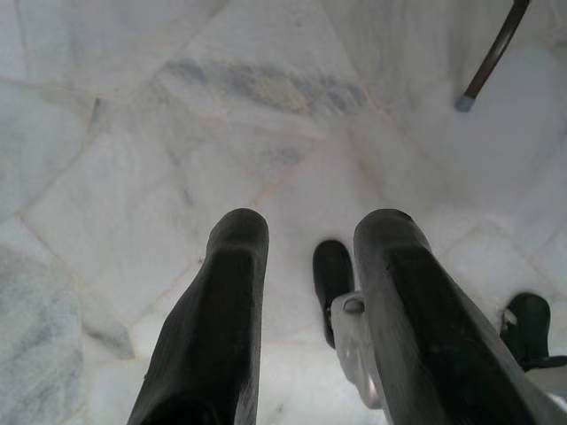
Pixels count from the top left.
What is the distance between the camera and the spot at 490,98?
24 inches
Judging from the image, how far is the spot at 34,327 from the spot at 443,47?
35 inches
Could you tell me how far apart the spot at 5,16 and the spot at 462,142 really are?
35 inches
